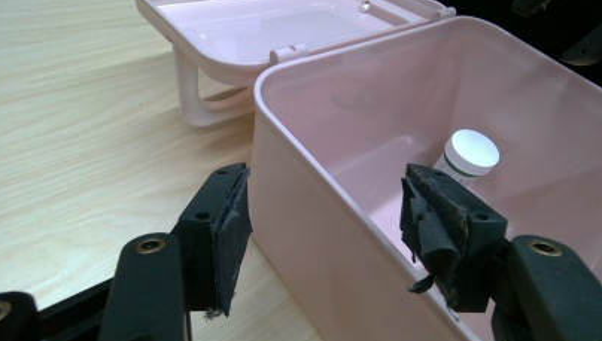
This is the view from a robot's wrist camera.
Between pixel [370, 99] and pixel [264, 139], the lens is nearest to pixel [264, 139].
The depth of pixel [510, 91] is 257 mm.
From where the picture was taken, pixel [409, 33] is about 226 mm away.
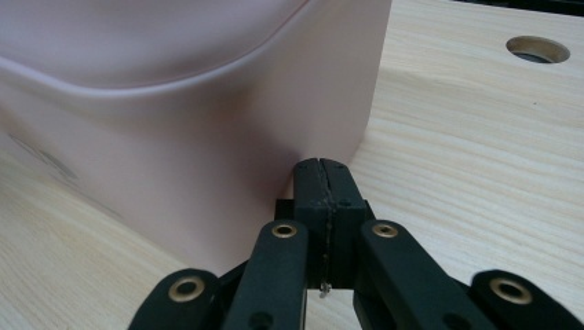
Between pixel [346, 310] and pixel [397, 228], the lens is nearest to pixel [397, 228].
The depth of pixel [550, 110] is 220 mm.
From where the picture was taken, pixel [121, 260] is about 165 mm away.
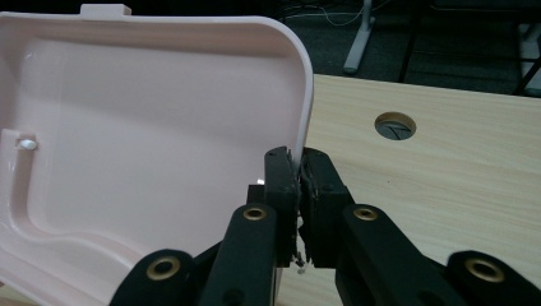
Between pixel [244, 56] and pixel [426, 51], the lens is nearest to pixel [244, 56].
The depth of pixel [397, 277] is 50 mm.
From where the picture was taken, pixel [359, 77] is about 1350 mm away.
